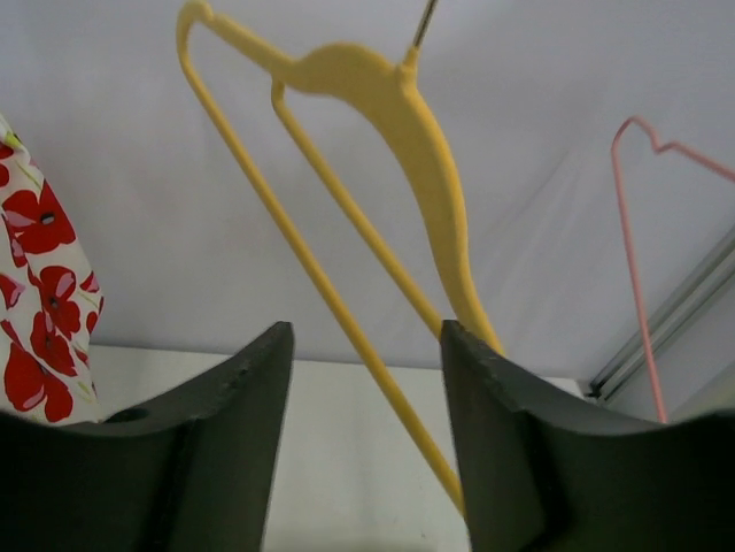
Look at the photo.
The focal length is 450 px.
checking depth order, pixel column 520, row 276 or pixel column 217, row 67 nearer the camera? Tell me briefly. Answer: I'd say pixel column 217, row 67.
the depth at pixel column 637, row 267? Measure in meters. Tell me briefly. Answer: About 0.562 m.
Camera distance of pixel column 590, row 105? Measure in meters. Tell me briefly. Answer: I'd say 0.414 m.
Does pixel column 162, row 322 fall at a range of less than 0.4 m from the camera? Yes or no? Answer: No
Pixel column 556, row 278 from pixel column 162, row 322, distance? Measure in meters. Tell me briefly. Answer: Straight line: 0.502 m.
the depth at pixel column 518, row 40? Measure in meters. Tell me briefly. Answer: Approximately 0.372 m.
Can you measure pixel column 518, row 40 to pixel column 590, row 105? Measure in meters. Tell me briefly. Answer: My estimate is 0.100 m.
Please verify whether the lens is less than 1 m from pixel column 556, row 278. Yes or no? Answer: Yes
